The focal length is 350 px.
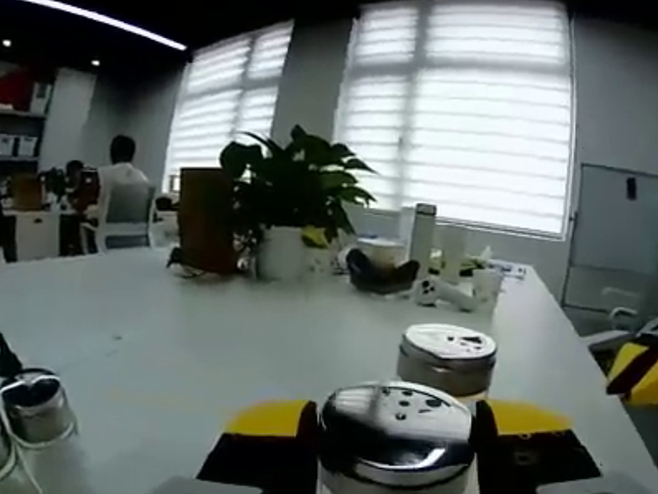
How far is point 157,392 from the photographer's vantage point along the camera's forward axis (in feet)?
0.947

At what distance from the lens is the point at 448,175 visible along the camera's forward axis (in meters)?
2.181

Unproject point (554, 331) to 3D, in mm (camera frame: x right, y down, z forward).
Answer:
(414, 161, 535)

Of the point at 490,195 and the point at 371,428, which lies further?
the point at 490,195

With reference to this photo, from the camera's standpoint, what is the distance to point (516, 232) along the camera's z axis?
1937 millimetres

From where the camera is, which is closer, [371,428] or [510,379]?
[371,428]

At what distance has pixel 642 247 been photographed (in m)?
1.310

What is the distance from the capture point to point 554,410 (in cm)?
27.7

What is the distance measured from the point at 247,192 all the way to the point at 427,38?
86.15 inches

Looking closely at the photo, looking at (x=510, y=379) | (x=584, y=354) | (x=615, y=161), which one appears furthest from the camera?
(x=615, y=161)

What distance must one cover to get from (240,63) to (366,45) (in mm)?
1478

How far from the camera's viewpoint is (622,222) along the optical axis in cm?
137.3

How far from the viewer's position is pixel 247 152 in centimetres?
79.4

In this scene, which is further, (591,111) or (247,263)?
(591,111)

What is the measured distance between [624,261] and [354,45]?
250.8cm

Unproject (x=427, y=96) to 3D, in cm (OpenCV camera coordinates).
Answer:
(65.7, -107.1, 222.5)

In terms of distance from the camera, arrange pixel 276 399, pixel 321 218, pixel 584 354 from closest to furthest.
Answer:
pixel 276 399
pixel 584 354
pixel 321 218

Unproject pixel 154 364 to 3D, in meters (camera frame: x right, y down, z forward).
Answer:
(-0.202, 0.127, 0.341)

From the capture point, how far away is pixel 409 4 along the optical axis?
2.249m

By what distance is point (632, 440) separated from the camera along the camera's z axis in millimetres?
194

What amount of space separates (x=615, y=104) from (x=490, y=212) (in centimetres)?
115.4

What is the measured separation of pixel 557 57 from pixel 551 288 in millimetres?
1595

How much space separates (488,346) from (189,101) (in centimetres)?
428.2
